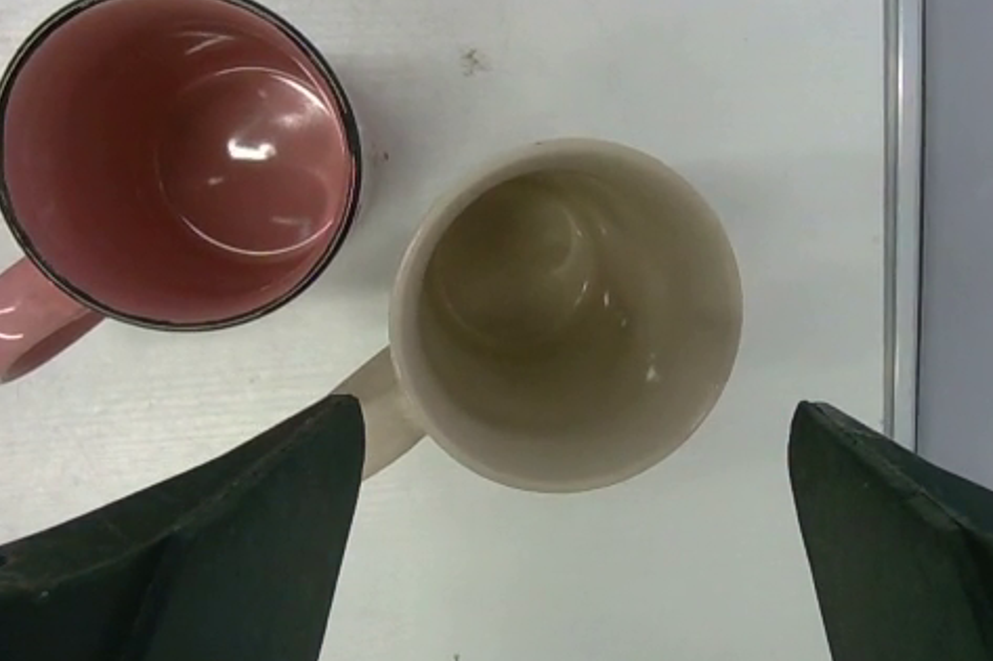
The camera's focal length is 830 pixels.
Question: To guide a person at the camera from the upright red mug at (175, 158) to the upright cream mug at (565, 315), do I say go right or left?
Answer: Right.

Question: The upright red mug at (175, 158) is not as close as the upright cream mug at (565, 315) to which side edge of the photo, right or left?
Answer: Right.

